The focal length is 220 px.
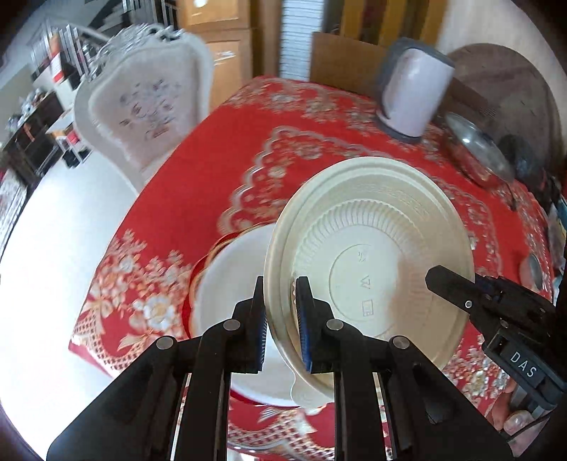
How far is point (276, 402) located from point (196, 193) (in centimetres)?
31.0

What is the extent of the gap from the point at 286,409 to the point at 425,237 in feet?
0.758

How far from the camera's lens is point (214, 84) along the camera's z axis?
0.925 meters

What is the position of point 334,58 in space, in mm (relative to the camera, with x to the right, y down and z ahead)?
(239, -774, 724)

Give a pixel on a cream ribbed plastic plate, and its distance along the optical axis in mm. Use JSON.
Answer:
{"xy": [371, 262], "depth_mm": 144}

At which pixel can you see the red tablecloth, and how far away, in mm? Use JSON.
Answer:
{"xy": [247, 149], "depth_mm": 385}

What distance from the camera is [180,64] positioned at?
48.3cm

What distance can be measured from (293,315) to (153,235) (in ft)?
0.905

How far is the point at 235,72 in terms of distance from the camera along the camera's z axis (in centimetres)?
84.7

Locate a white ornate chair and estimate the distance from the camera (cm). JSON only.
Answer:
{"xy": [141, 105], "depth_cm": 49.1}

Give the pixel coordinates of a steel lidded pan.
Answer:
[475, 149]

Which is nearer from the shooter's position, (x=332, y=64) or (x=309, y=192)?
(x=309, y=192)

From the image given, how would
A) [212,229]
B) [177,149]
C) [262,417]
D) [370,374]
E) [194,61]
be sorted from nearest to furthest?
[370,374] → [262,417] → [212,229] → [177,149] → [194,61]

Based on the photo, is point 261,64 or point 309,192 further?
point 261,64

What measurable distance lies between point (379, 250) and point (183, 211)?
281 millimetres

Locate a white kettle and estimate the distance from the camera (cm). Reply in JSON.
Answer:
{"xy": [411, 95], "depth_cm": 33.8}

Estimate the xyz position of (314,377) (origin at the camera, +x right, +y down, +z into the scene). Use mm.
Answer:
(17, 72, 91)

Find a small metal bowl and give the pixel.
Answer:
(533, 269)

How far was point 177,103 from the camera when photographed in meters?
0.580

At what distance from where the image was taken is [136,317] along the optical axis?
9.05 inches

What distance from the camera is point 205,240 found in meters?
0.292

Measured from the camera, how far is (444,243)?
0.127m

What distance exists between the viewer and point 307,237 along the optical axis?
13.3 cm
